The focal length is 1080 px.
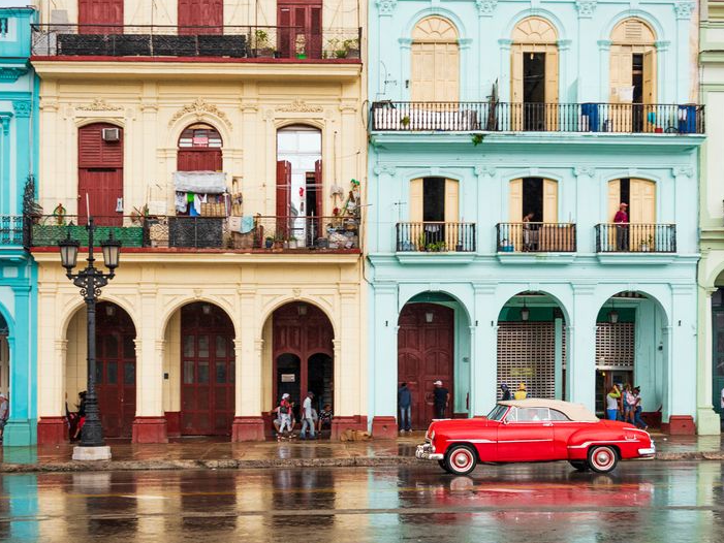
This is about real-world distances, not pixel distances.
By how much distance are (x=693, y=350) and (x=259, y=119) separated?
12917 mm

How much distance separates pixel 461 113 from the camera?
2830 centimetres

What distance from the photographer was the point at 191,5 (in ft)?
91.1

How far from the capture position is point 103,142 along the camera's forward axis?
27.2 m

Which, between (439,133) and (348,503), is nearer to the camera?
(348,503)

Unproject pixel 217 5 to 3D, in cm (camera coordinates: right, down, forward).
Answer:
(-378, -695, 2789)

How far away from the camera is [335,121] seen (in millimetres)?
27924

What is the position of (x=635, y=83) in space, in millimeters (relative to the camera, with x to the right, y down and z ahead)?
(7313, -5061, 29469)

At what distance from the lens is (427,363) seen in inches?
1186

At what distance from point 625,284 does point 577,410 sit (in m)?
8.33

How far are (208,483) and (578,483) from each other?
22.5 ft

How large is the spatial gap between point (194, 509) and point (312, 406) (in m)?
11.5

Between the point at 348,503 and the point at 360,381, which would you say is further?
the point at 360,381

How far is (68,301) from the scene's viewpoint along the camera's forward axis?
87.9 ft

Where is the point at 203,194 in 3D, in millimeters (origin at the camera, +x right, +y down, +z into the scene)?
(-4054, -1974, 27423)

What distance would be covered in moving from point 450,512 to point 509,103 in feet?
48.0

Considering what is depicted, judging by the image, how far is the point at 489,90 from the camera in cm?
2855

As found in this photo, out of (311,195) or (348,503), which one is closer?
(348,503)

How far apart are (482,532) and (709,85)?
727 inches

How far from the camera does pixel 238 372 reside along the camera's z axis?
90.5 feet

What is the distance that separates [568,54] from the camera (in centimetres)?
2890
